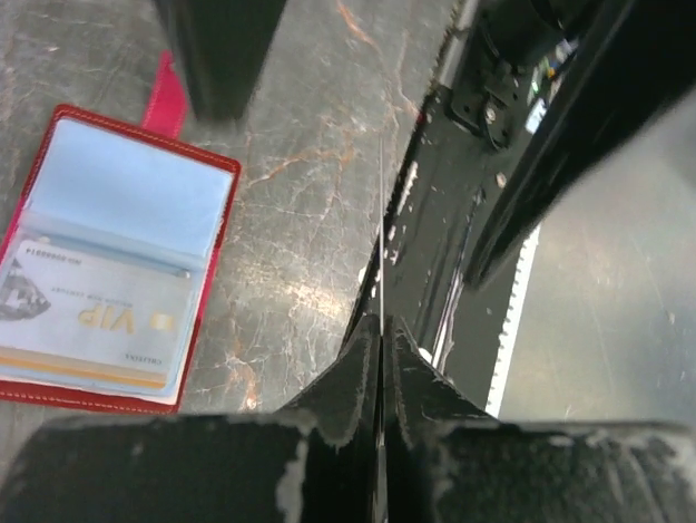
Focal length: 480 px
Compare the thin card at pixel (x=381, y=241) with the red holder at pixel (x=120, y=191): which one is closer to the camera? red holder
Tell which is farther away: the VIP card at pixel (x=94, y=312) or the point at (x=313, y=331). point at (x=313, y=331)
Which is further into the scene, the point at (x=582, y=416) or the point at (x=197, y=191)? point at (x=582, y=416)
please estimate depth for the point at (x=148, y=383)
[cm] 26.8
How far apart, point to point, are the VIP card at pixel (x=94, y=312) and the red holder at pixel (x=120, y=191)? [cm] 6.8
